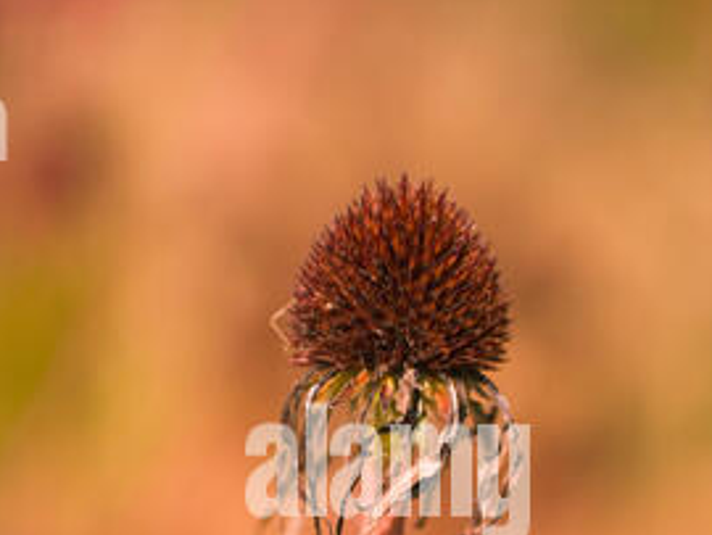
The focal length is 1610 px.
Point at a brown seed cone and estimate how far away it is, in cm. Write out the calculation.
Location: (399, 288)
Endpoints: (294, 299), (499, 278)
Apparent size = √((499 - 294)² + (299 - 278)²) = 206 px
Real size ≈ 3.0 cm
Distance = focal length · real size / apparent size = 1610 · 3.0 / 206 = 23.4 cm
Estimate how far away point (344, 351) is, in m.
0.23
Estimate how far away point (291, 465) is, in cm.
24.3
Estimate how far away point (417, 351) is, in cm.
23.3
